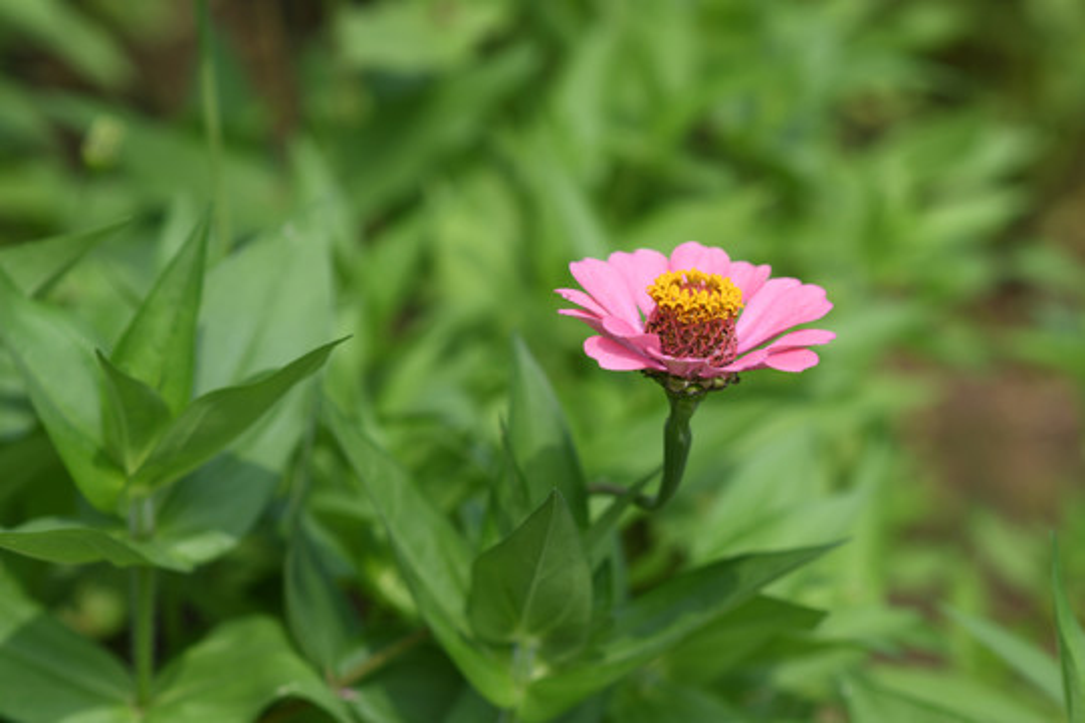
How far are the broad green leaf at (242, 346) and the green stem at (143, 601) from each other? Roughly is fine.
6 centimeters
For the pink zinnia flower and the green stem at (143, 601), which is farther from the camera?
The green stem
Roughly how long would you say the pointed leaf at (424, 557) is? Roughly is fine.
8 centimeters
